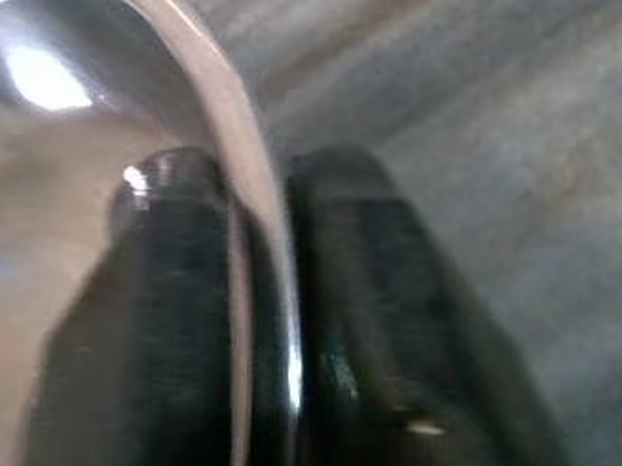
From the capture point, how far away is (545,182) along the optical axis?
104 mm

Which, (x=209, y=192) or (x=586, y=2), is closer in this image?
(x=209, y=192)

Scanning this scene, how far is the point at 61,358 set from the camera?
6.6 centimetres

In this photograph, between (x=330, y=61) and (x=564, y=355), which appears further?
(x=330, y=61)

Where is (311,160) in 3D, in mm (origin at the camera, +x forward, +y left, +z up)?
(102, 0, 10)

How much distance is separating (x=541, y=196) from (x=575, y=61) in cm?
2.1

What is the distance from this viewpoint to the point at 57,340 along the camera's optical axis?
0.228 feet

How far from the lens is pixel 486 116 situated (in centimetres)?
11.3

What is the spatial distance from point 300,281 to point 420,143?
0.156 ft

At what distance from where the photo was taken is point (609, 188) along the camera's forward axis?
0.330 feet

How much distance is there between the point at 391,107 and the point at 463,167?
1.8 centimetres

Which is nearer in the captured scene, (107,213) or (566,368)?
(566,368)

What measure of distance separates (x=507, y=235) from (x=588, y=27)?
0.034 meters

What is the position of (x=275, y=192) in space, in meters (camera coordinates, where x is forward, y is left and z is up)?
(0.086, 0.004, 0.005)

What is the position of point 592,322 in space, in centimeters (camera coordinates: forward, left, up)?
(9.5, -3.2, -1.0)

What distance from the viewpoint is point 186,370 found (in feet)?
0.201

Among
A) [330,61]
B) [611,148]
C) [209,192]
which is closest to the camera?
[209,192]

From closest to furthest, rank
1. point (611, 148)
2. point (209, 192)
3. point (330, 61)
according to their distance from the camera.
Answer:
point (209, 192) < point (611, 148) < point (330, 61)

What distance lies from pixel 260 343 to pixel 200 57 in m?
0.054

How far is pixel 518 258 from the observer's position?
0.333 feet

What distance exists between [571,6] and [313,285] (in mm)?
68

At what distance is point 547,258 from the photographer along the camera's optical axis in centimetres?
10.0

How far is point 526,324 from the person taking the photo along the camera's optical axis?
0.097 metres
